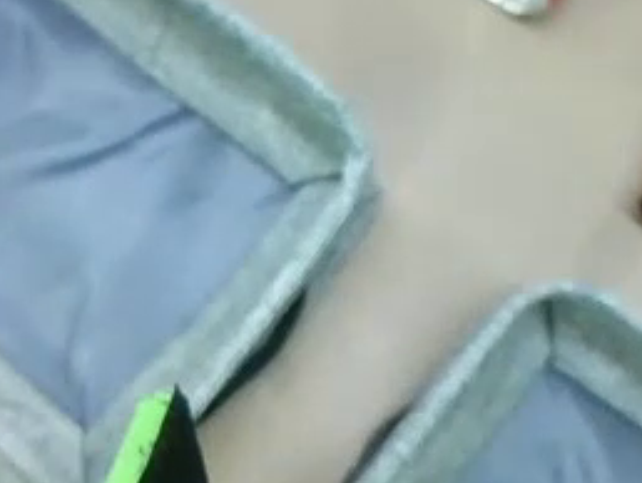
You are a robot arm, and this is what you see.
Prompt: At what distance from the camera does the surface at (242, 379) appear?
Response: around 42.2 cm

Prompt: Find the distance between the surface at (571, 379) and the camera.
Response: around 42.8 cm

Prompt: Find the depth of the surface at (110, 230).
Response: around 44.9 cm

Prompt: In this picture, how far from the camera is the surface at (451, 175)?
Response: around 46.0 cm

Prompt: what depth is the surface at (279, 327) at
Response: around 43.7 cm

